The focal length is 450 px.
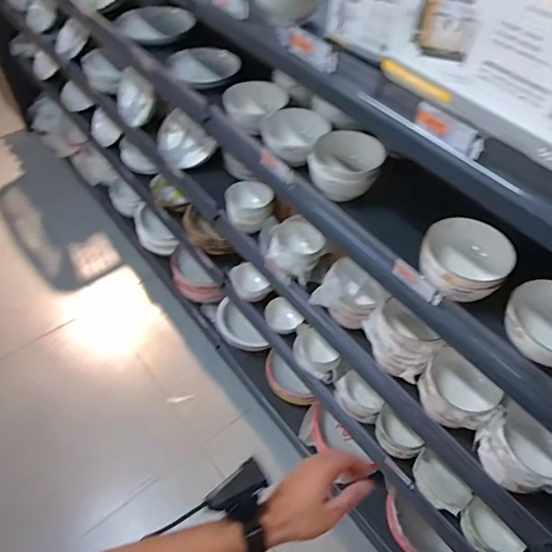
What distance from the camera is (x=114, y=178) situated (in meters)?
2.096

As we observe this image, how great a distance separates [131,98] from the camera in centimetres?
150.7

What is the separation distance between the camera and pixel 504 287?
2.166 ft

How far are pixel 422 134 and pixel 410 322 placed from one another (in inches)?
18.61

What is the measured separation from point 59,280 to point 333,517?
6.505 feet

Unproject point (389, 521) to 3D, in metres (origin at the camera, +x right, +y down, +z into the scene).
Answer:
(0.323, 0.700, 1.291)

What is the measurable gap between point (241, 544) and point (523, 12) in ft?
2.002

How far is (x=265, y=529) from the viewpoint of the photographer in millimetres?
514

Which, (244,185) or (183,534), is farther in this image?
(244,185)

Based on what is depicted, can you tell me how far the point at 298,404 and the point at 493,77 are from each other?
130.3 centimetres

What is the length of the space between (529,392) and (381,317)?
286 mm

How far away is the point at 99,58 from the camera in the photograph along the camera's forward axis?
153.6cm

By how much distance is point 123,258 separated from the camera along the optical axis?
2.197m

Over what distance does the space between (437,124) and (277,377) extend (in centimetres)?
119.2

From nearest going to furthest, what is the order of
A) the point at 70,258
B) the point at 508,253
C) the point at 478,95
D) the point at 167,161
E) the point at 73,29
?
1. the point at 478,95
2. the point at 508,253
3. the point at 167,161
4. the point at 73,29
5. the point at 70,258

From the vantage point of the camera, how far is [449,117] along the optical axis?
1.712 feet

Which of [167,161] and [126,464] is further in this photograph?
[126,464]

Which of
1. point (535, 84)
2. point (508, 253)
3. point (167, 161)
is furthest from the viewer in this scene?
point (167, 161)

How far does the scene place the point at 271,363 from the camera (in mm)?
1591

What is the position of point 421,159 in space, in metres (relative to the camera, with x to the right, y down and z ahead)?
(0.207, -0.165, 0.642)

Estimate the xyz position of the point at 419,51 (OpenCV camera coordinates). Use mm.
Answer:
(165, -257, 520)

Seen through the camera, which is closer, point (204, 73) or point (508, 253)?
point (508, 253)

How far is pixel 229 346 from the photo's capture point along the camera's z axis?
1.720 meters
